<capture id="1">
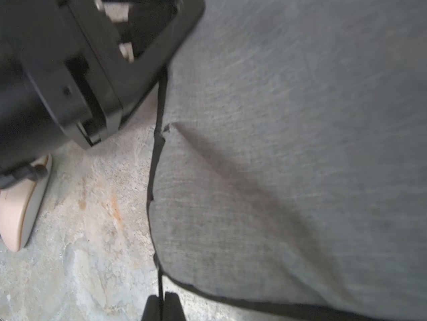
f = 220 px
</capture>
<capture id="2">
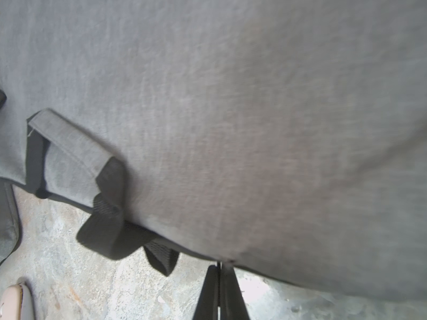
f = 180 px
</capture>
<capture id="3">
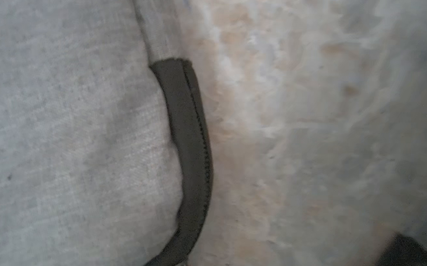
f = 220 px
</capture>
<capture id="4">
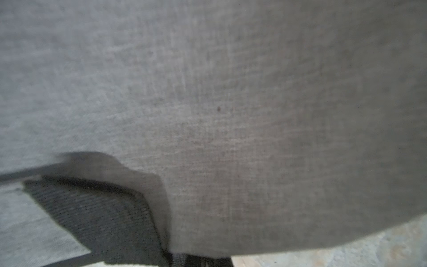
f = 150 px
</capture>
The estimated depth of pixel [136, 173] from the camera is 69 mm.
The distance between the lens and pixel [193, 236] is 80 mm.
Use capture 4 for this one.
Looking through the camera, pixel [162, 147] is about 67 mm away.
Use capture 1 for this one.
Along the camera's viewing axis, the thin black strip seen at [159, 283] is 140 mm out.
